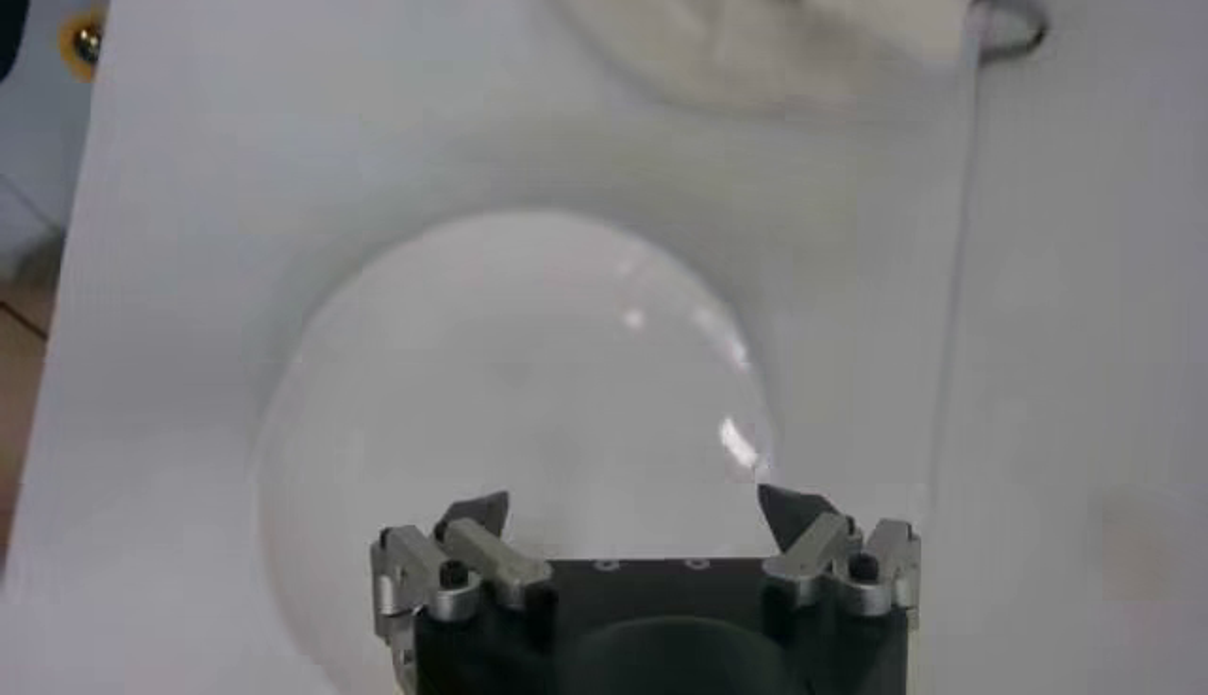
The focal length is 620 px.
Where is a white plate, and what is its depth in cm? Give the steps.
Pixel: (521, 363)
Opposite edges: (261, 515), (743, 338)
Size in pixels = √((743 - 261)² + (515 - 338)²) = 513 px
True size ≈ 29.9 cm
Depth = focal length × true size / size in pixels = 620 × 29.9 / 513 = 36.1 cm
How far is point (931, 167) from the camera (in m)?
0.500
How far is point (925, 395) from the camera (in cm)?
49.9
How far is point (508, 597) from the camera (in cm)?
14.8
